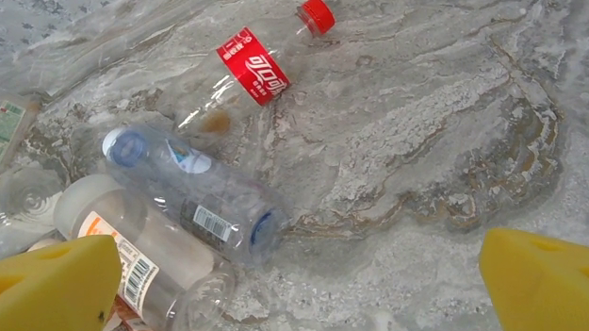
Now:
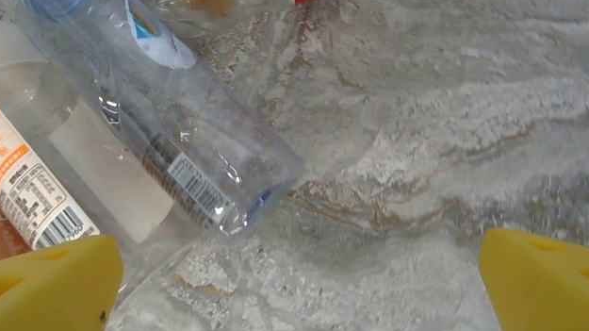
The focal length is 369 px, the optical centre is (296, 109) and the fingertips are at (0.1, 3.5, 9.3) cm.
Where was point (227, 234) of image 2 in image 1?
[235, 248]
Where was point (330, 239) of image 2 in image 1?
[326, 252]
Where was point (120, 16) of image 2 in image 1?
[166, 153]
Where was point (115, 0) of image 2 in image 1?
[162, 144]
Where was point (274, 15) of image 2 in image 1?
[256, 118]
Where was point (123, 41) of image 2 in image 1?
[171, 167]
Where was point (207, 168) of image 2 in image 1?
[217, 212]
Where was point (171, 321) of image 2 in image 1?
out of view
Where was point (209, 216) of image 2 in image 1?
[221, 238]
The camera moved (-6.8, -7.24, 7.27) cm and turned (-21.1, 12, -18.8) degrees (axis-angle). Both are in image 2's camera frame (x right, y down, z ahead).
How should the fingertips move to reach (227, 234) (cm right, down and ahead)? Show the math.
Match in image 1: (235, 248)
Lens distortion: small
Corrected for the turn = (235, 248) rotated by (21.1, -12, 18.8) degrees = (137, 72)
Parallax in y = 72 - 234 = -162 px
Pixels from centre = 72 - 109 = -37 px
Depth = (focal length × move down - pixels from centre × move ahead) / parallax = (369 × (-7.24) - (-37) × 7.27) / (-162) = (-2671.56 - (-268.99)) / (-162) = -2402.57 / (-162) = 14.8 cm
Right of the camera = (x - centre x) × depth / focal length = (227 - 296) × 14.8 / 369 = -2.8 cm
Down from the camera = (y - centre y) × depth / focal length = (234 - 109) × 14.8 / 369 = 5.0 cm
Offset = (right, down, depth) - fingertips = (-2.8, 5.0, 14.8) - (0.1, 3.5, 9.3) = (-2.9, 1.5, 5.5) cm
Between the fingers? no
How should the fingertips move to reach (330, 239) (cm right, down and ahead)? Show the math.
Match in image 1: (326, 252)
Lens distortion: small
Corrected for the turn = (326, 252) rotated by (21.1, -12, 18.8) degrees = (226, 102)
Parallax in y = 102 - 239 = -137 px
Pixels from centre = 102 - 109 = -7 px
Depth = (focal length × move down - pixels from centre × move ahead) / parallax = (369 × (-7.24) - (-7) × 7.27) / (-137) = (-2671.56 - (-50.89)) / (-137) = -2620.67 / (-137) = 19.1 cm
Right of the camera = (x - centre x) × depth / focal length = (330 - 296) × 19.1 / 369 = 1.8 cm
Down from the camera = (y - centre y) × depth / focal length = (239 - 109) × 19.1 / 369 = 6.7 cm
Offset = (right, down, depth) - fingertips = (1.8, 6.7, 19.1) - (0.1, 3.5, 9.3) = (1.7, 3.2, 9.8) cm
Between the fingers? no
